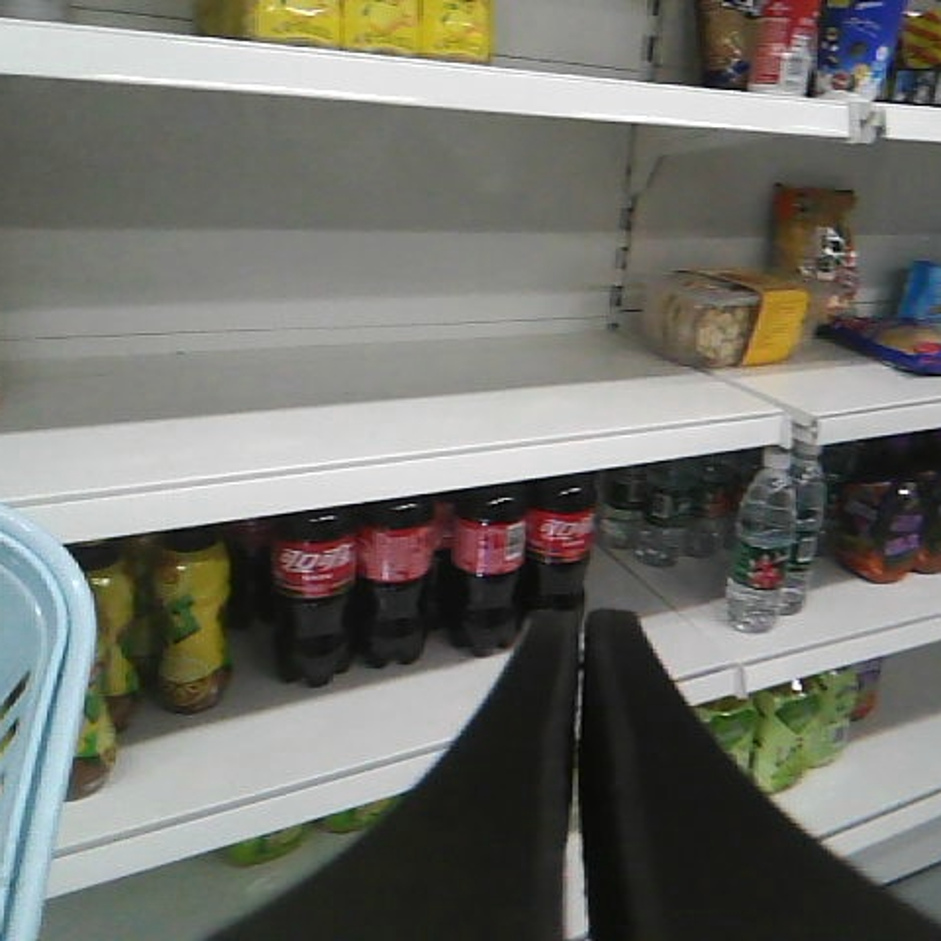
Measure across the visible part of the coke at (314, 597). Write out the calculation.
Actual size ~ 6.6 cm
Endpoints: (277, 597), (347, 597)
Size in pixels = 347 - 277 = 70 px
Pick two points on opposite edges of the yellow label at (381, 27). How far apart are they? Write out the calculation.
Actual size ~ 5.6 cm
Endpoints: (344, 27), (418, 27)
Size in pixels = 418 - 344 = 74 px
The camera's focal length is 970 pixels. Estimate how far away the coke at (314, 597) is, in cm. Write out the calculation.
Distance = focal length * actual size / size in pixels = 970 * 6.6 / 70 = 91.5 cm
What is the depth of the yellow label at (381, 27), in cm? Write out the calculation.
Distance = focal length * actual size / size in pixels = 970 * 5.6 / 74 = 73.4 cm
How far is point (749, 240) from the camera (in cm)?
129.7
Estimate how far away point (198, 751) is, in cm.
86.8
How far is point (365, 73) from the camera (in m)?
0.644
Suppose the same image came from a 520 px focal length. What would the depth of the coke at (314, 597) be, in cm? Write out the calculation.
Distance = focal length * actual size / size in pixels = 520 * 6.6 / 70 = 49.0 cm
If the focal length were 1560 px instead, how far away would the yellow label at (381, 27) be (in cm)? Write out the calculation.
Distance = focal length * actual size / size in pixels = 1560 * 5.6 / 74 = 118.1 cm
